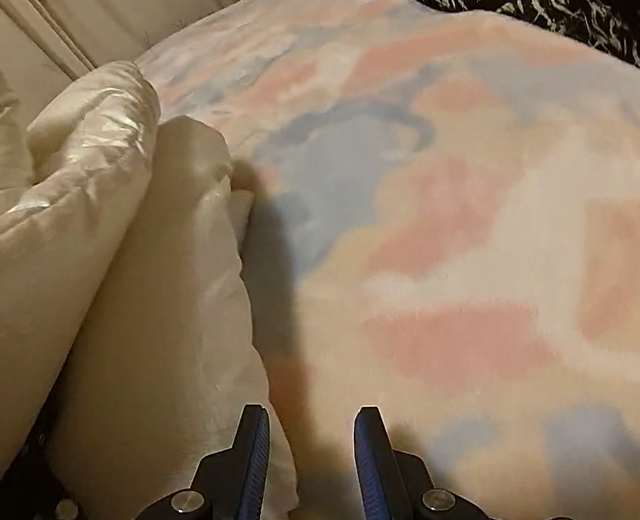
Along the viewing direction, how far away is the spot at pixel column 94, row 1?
Somewhere near 45.2 in.
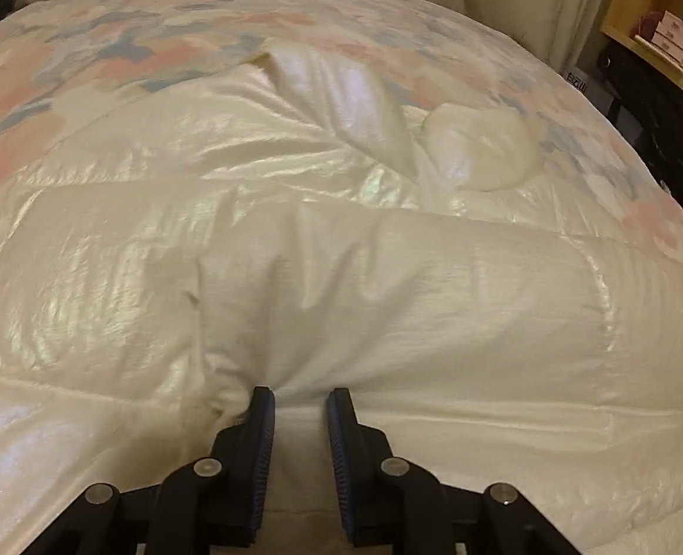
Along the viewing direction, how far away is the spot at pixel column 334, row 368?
Somewhere near 5.8 in.
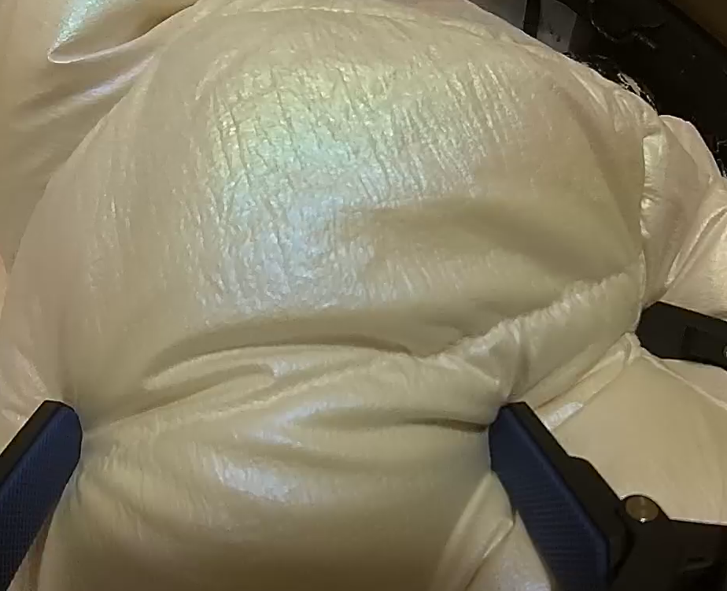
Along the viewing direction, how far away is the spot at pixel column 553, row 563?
Somewhere near 3.1 in.
